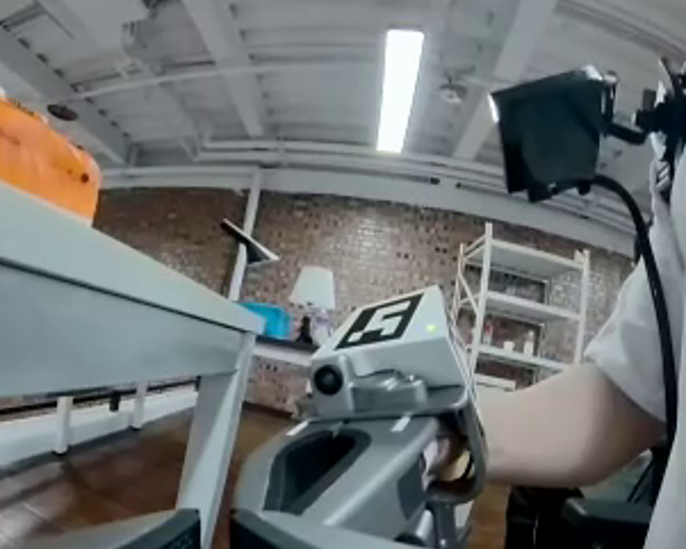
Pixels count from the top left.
camera depth of pixel x=320, y=470 (cm) ... 17
pixel x=119, y=96 to pixel x=308, y=224 straight line (cm) ... 239
nearest pick (pixel x=363, y=367, pixel x=119, y=96) ... pixel x=363, y=367
pixel x=308, y=224 distance from lens (cm) ... 380
